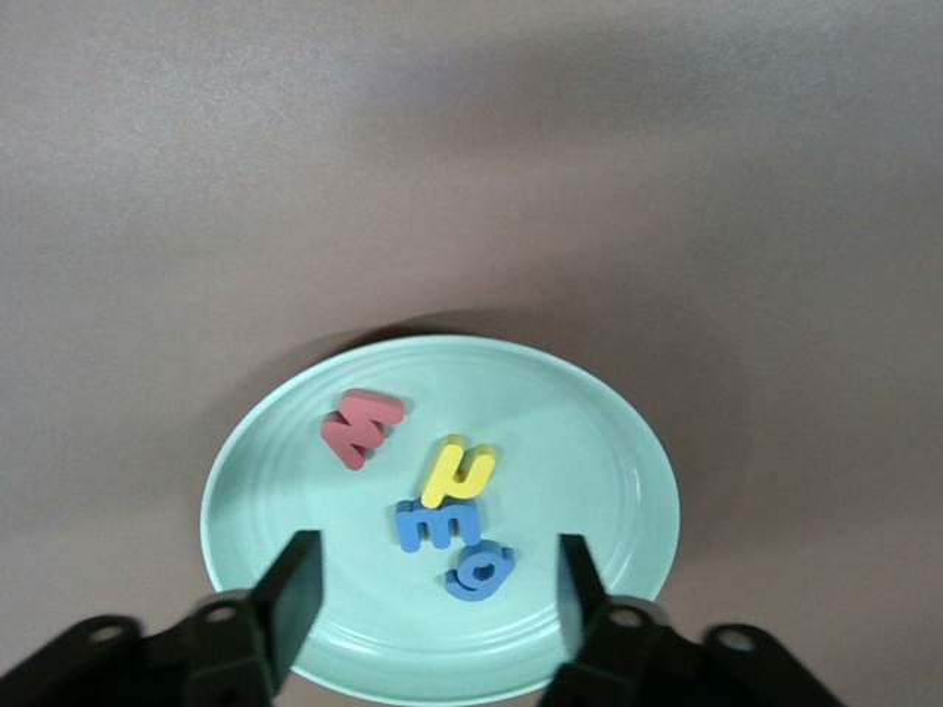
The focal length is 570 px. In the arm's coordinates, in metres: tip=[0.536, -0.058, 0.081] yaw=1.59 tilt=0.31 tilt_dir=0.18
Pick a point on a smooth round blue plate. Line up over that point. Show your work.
Smooth round blue plate: at (584, 470)
Spot straight below the gripper: (440, 430)
Gap right in the image ≈ 0.062 m
Gap up in the image ≈ -0.022 m
Image right, in the arm's axes = (cos(yaw), sin(yaw)) = (cos(1.59), sin(1.59)) = (-0.019, 1.000)
Image up, in the arm's axes = (-sin(yaw), cos(yaw)) = (-1.000, -0.019)
Move = gap right × image right + gap up × image up = 0.062 × (-0.019, 1.000) + (-0.022) × (-1.000, -0.019) = (0.021, 0.062) m
Goal = tip + move = (0.536, -0.058) + (0.021, 0.062) = (0.557, 0.004) m
Length of the move = √(0.021² + 0.062²) = 0.065 m
Lined up before the move (within 0.02 m)? 0.065 ≥ 0.02, so no
